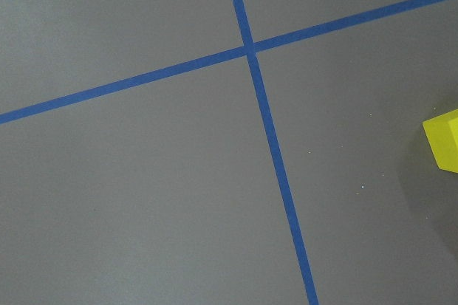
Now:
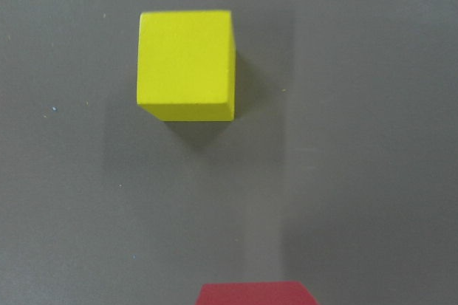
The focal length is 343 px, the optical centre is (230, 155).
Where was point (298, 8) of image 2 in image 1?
out of view
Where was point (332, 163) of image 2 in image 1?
out of view
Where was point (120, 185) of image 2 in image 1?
[425, 218]
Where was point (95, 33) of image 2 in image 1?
[370, 134]
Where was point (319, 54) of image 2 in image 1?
out of view
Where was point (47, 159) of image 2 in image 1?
[372, 221]
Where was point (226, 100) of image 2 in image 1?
out of view
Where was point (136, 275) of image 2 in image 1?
[454, 264]
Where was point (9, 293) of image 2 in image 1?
[382, 303]
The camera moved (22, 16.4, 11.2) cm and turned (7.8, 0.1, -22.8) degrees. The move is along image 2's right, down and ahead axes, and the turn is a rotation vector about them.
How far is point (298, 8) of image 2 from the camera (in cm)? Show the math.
In image 1: out of view, so can't triangulate
Estimated depth ≈ 22.4 cm
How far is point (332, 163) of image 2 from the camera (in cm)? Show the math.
In image 1: out of view, so can't triangulate
Estimated depth ≈ 21.4 cm
